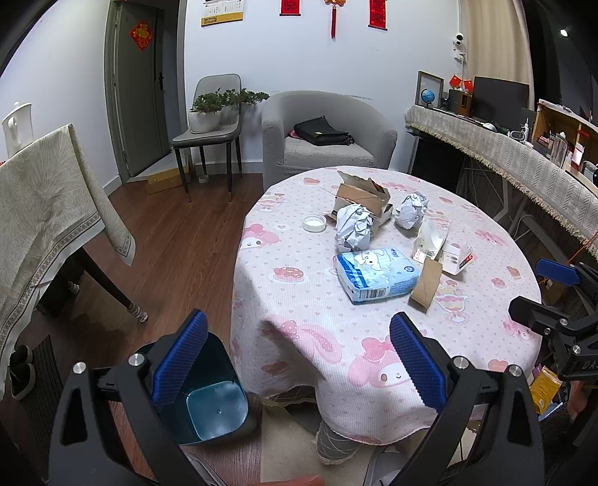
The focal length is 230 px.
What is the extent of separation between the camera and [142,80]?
1.499m

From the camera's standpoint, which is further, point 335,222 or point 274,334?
point 335,222

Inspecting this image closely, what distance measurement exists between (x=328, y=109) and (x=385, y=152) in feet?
1.885

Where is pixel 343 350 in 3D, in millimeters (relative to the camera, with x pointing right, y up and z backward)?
(37, -81, -165)

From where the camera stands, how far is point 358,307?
0.199 m

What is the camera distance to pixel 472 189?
130.3 cm

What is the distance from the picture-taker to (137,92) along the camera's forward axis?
1.508 meters

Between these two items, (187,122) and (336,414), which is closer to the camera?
(336,414)

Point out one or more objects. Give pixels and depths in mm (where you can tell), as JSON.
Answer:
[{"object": "small white lid", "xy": [314, 222], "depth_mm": 297}, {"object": "cloth-covered table", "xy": [41, 209]}, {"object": "long counter", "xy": [523, 165]}, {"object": "blue tissue pack", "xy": [377, 275], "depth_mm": 204}, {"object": "open teal bin", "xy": [208, 396], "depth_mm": 528}]

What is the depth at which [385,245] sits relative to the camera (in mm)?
271

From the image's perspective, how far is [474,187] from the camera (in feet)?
4.192

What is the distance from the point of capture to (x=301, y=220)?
0.997 feet

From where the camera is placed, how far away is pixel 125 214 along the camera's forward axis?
1290 millimetres

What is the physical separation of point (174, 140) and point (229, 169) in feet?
1.374

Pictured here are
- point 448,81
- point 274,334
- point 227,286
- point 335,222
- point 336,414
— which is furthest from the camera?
point 448,81

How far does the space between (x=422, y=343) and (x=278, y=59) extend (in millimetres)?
1766

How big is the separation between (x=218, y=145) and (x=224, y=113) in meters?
0.356

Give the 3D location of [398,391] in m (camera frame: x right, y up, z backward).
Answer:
(0.077, -0.108, -0.135)
